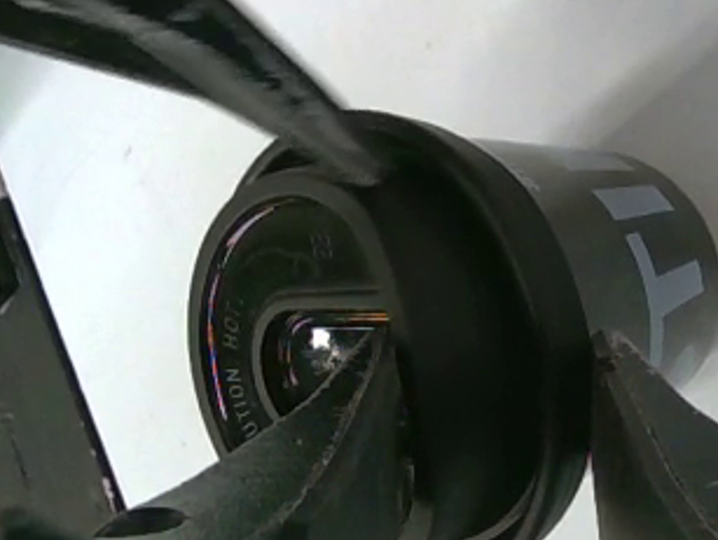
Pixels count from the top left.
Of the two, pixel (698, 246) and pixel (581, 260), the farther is pixel (698, 246).
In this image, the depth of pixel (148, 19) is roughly 121 mm.
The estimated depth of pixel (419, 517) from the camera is 145 mm.
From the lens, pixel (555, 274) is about 145 mm away.
